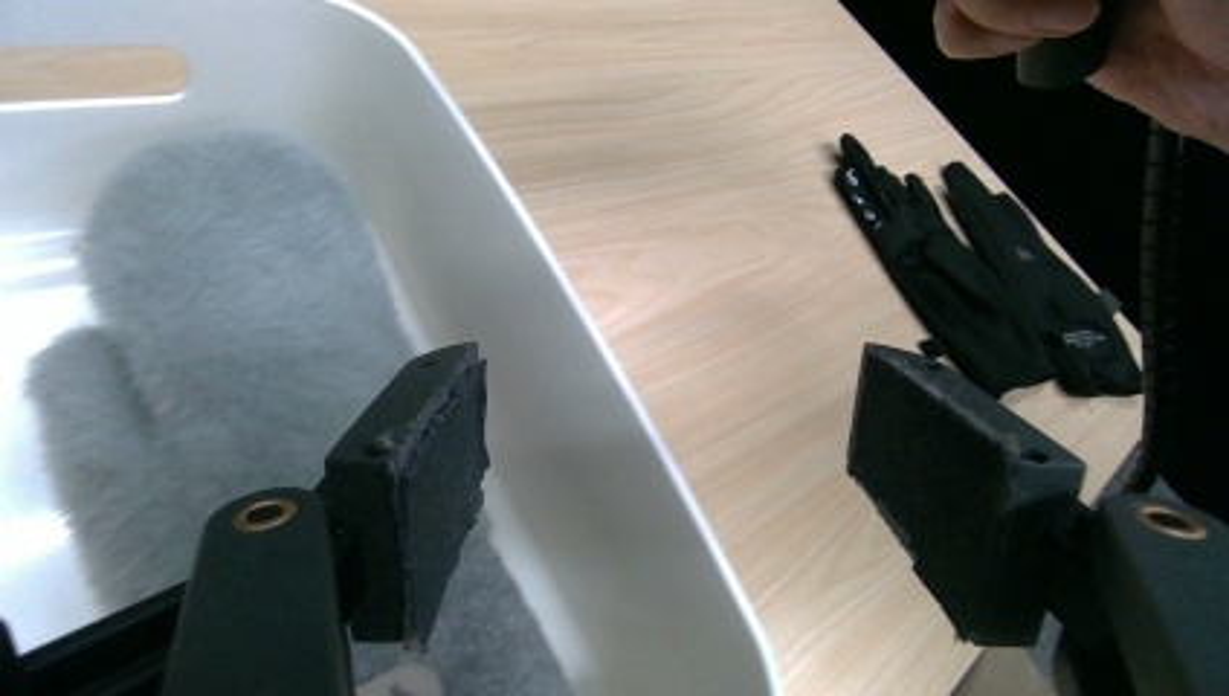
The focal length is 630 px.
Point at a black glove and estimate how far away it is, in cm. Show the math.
Pixel: (960, 300)
Edges: (840, 142), (1026, 383)
Size in the image = √((1026 - 840)² + (383 - 142)²) = 304 px
Real size ≈ 20.8 cm
Depth = focal length · real size / size in the image = 630 · 20.8 / 304 = 43.1 cm
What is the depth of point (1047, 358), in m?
0.421
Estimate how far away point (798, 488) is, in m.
0.306
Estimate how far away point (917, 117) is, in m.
0.566
